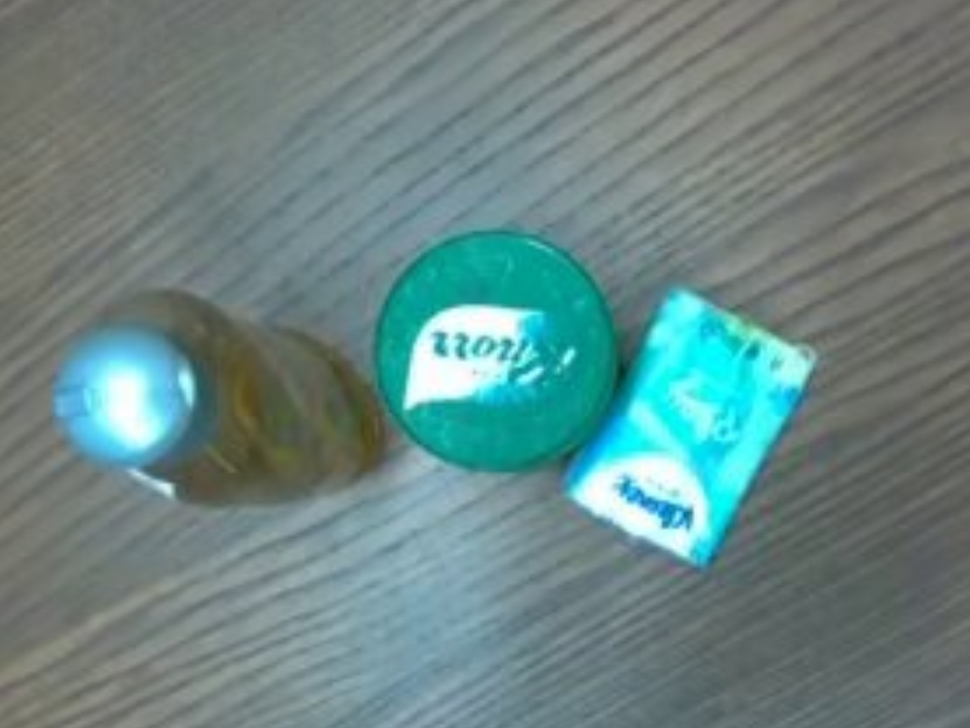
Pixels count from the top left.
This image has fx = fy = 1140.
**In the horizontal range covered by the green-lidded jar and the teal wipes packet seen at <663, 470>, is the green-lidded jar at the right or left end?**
Left.

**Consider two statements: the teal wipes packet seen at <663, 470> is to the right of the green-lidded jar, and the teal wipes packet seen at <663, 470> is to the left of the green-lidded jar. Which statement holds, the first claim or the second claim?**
The first claim.

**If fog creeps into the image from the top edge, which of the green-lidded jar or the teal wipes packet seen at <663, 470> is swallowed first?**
The green-lidded jar.

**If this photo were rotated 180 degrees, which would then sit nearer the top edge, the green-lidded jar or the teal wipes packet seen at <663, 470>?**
The teal wipes packet.

